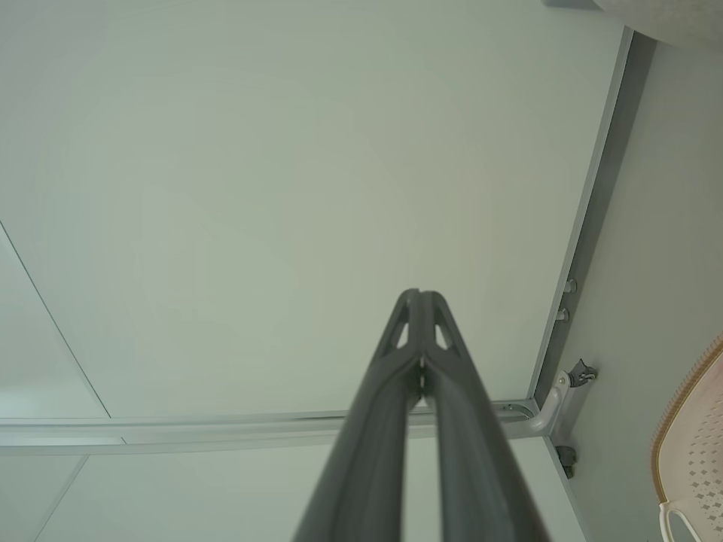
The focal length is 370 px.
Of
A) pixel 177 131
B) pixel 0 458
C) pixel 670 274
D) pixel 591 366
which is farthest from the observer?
pixel 0 458

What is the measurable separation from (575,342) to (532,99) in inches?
23.69

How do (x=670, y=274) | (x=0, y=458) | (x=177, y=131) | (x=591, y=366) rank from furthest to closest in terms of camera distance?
(x=0, y=458), (x=591, y=366), (x=177, y=131), (x=670, y=274)

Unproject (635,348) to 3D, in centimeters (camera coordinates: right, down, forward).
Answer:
(53.3, 15.3, 65.8)

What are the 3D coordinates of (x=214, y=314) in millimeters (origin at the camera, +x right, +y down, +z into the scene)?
(-332, 99, 886)

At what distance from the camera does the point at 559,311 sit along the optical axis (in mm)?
925

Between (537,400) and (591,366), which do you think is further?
(537,400)

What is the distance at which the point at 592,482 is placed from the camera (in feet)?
2.668

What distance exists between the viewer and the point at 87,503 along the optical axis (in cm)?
83.4

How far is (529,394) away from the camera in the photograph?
100.7cm

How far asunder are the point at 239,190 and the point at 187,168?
95mm

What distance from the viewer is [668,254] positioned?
22.32 inches

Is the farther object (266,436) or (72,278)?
(266,436)

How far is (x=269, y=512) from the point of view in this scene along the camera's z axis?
0.794 m

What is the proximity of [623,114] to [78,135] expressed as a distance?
100.6 cm

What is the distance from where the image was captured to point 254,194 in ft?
2.426

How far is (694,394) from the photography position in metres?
0.369

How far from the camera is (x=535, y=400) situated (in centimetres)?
102.3

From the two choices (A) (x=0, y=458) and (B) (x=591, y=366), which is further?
(A) (x=0, y=458)

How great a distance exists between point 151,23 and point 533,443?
114.8 centimetres

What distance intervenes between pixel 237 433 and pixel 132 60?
841mm

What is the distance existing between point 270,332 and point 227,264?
195 millimetres

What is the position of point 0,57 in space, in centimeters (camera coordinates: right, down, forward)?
(-58.7, -34.8, 63.4)
